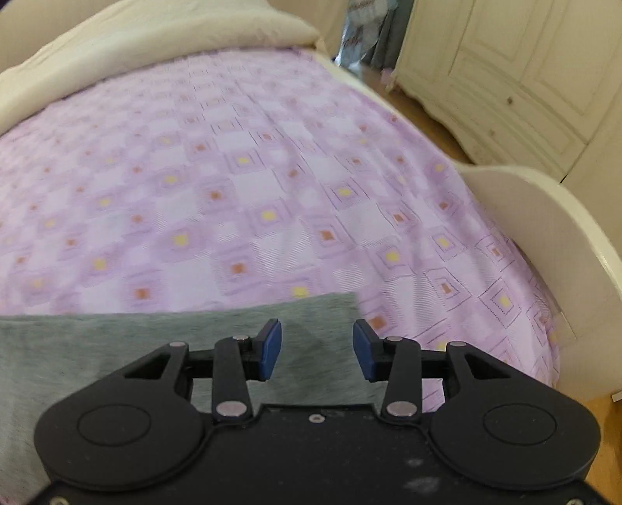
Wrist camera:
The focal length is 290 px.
| lens-to-pixel (239,147) distance | 30.5 cm |
| Euclidean pixel (168,231)–pixel (441,126) | 193.9 cm |
| pixel (168,231) depth | 22.3 cm |
